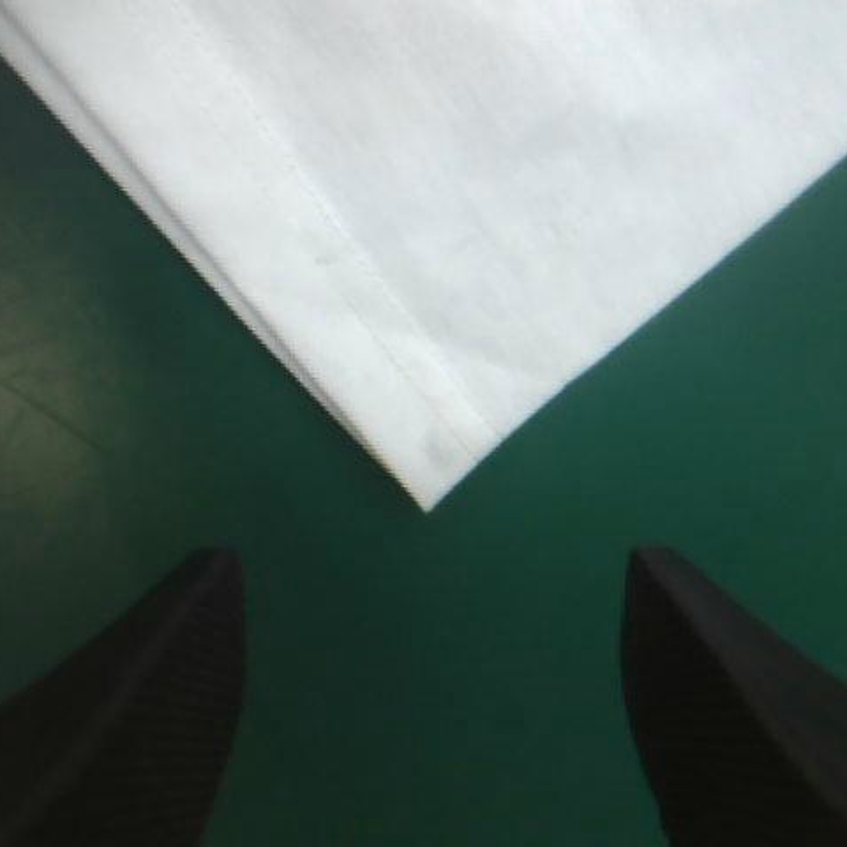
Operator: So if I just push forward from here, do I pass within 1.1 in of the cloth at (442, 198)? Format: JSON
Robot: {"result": false}
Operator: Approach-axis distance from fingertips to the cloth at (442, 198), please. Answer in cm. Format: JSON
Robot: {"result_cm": 4.8}
